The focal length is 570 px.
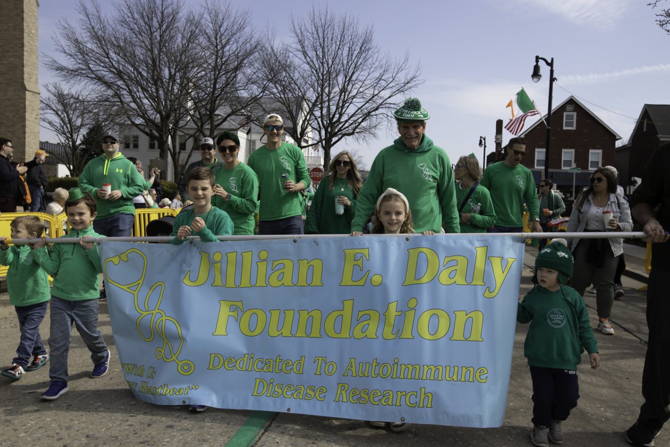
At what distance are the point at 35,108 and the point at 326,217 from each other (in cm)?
2564

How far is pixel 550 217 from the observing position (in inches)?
517

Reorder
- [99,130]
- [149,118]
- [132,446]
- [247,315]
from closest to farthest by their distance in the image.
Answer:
1. [132,446]
2. [247,315]
3. [149,118]
4. [99,130]

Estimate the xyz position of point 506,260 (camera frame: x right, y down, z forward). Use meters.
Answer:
(1.04, 0.23, 3.46)

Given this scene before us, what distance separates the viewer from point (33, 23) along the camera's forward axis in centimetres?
2670

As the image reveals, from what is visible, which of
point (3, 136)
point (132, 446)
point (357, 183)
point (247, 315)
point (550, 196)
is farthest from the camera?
point (3, 136)

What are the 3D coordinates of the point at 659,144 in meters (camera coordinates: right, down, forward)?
(27.31, -6.66, 47.85)

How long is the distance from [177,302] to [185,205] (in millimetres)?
1931

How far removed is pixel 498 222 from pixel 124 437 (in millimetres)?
5154

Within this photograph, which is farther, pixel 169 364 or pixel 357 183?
pixel 357 183

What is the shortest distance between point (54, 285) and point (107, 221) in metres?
2.73

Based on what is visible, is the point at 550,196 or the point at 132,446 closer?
the point at 132,446

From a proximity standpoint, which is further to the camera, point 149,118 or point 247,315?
point 149,118

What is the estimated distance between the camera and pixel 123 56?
1305 inches

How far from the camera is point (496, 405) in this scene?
330 cm

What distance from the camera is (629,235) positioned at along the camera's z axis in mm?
3521

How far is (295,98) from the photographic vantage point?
37.6 meters

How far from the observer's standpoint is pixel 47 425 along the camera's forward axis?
3.50 metres

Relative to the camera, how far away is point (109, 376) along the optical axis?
14.7ft

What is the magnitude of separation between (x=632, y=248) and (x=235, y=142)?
1474 centimetres

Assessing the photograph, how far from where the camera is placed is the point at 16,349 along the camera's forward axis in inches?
208

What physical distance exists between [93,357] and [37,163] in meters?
9.31

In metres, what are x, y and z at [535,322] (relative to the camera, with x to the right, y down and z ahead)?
(1.22, 0.60, 3.45)
